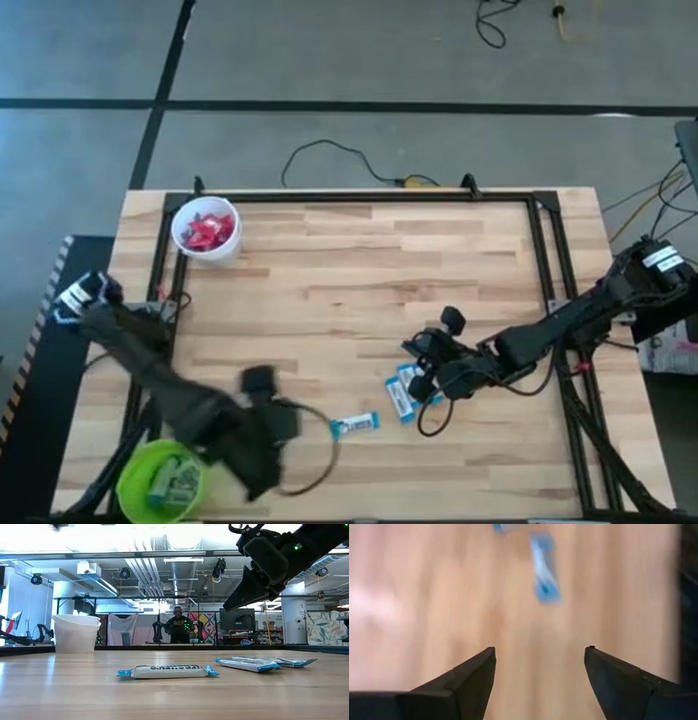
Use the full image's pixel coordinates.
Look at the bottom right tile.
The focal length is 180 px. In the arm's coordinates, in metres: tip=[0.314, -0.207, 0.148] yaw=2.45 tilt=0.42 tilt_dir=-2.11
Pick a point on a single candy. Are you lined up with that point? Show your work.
Single candy: pixel (543, 570)
Where the gripper would land: (539, 643)
Offset right in the image ≈ 0.006 m
Offset up in the image ≈ 0.105 m
Image right, in the arm's axes = (cos(yaw), sin(yaw)) = (cos(2.45), sin(2.45)) = (-0.770, 0.638)
Image up, in the arm's axes = (-sin(yaw), cos(yaw)) = (-0.638, -0.770)
Move = offset right · image right + offset up · image up = 0.006 · (-0.770, 0.638) + 0.105 · (-0.638, -0.770) = (-0.072, -0.077) m
Goal = tip + move = (0.314, -0.207) + (-0.072, -0.077) = (0.242, -0.284) m
Distance to move = √((-0.072)² + (-0.077)²) = 0.105 m
Lined up (within 0.02 m)? 0.105 ≥ 0.02, so no
